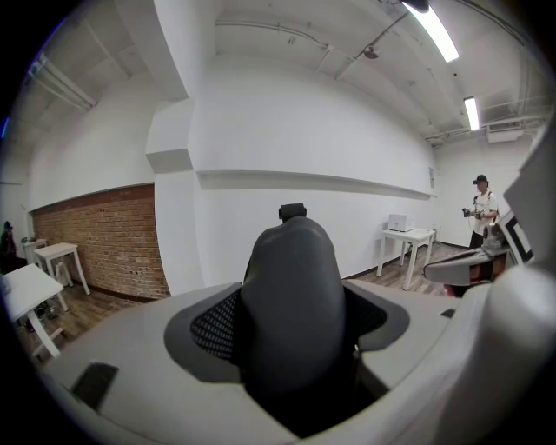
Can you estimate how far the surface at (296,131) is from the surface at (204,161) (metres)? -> Roughly 0.86 m.
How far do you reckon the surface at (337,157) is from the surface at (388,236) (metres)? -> Roughly 1.40 m.
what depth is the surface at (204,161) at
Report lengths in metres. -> Roughly 0.90 m.
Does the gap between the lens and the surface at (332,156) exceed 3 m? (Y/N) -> N.
